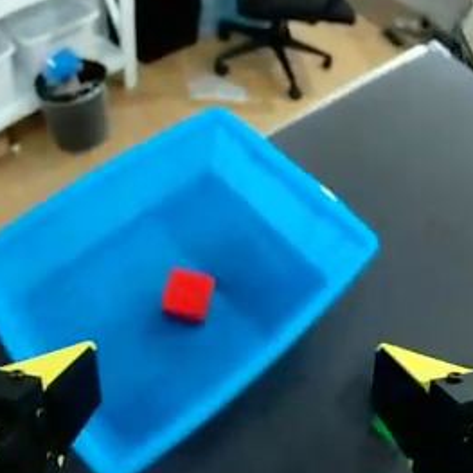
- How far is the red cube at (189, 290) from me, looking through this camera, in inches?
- About 9.9 in
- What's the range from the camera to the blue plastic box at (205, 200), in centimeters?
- About 33.2 cm
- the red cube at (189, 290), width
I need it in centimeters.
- About 3.0 cm
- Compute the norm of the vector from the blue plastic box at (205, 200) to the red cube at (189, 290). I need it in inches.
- About 4.0 in
